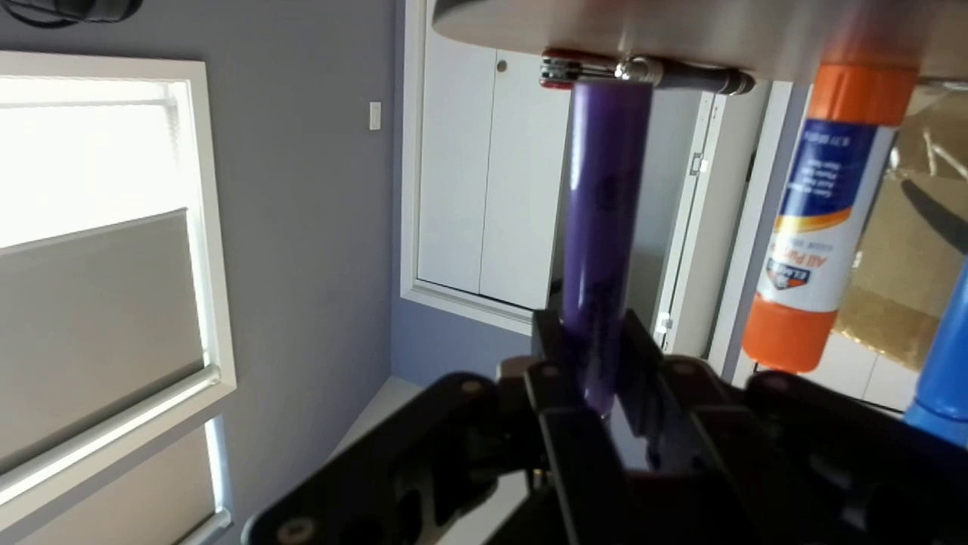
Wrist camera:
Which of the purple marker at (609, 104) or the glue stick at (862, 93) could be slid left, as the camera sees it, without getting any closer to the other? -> the purple marker
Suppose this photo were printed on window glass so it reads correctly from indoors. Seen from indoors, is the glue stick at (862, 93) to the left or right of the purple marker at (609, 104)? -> right
